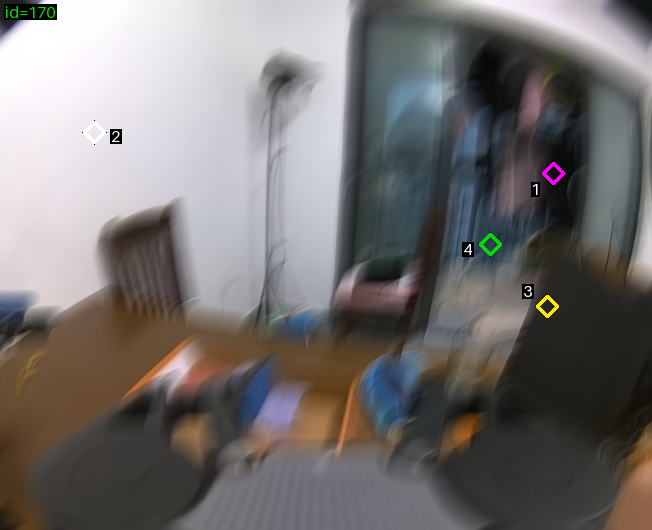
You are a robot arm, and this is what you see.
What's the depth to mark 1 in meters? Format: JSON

{"estimate_m": 2.23}

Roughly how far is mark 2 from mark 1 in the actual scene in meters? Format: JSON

{"estimate_m": 3.49}

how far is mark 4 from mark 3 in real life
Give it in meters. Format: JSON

{"estimate_m": 3.23}

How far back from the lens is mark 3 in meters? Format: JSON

{"estimate_m": 0.40}

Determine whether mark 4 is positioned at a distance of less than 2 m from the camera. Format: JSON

{"estimate": false}

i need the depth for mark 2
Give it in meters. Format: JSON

{"estimate_m": 0.66}

